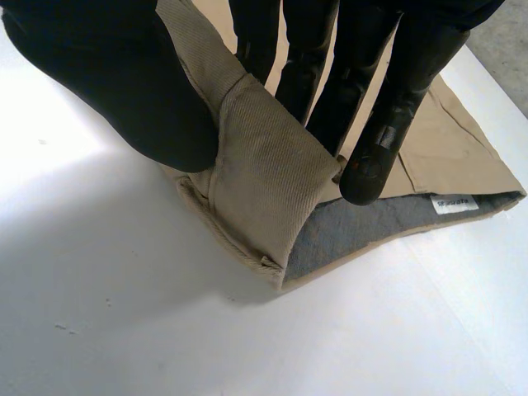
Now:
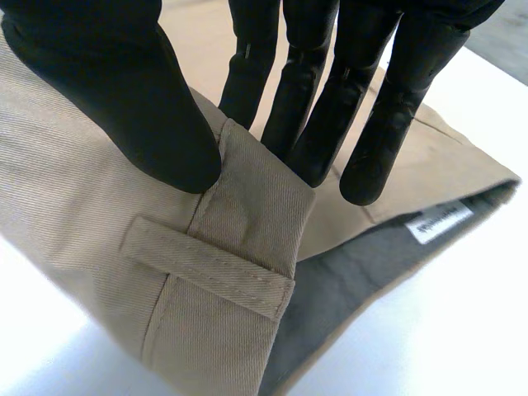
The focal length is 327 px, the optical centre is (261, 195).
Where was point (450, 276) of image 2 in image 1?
[403, 258]
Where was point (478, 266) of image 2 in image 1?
[430, 252]
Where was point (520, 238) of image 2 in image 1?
[470, 233]
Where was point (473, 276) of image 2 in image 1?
[423, 261]
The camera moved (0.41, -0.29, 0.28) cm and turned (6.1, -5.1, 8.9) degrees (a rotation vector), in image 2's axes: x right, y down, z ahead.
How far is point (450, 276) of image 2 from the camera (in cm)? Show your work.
Match in image 1: (403, 258)
Lens distortion: small
Without the rotation = (403, 258) rotated by (-6.1, 5.1, -8.9) degrees = (455, 272)
Disparity in x = 455 - 450 = 5 px, too small to triangulate
Depth by eye ≈ 20.6 cm
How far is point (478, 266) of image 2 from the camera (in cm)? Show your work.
Match in image 1: (430, 252)
Lens distortion: small
Without the rotation = (430, 252) rotated by (-6.1, 5.1, -8.9) degrees = (483, 261)
Disparity in x = 483 - 478 = 5 px, too small to triangulate
Depth by eye ≈ 22.1 cm
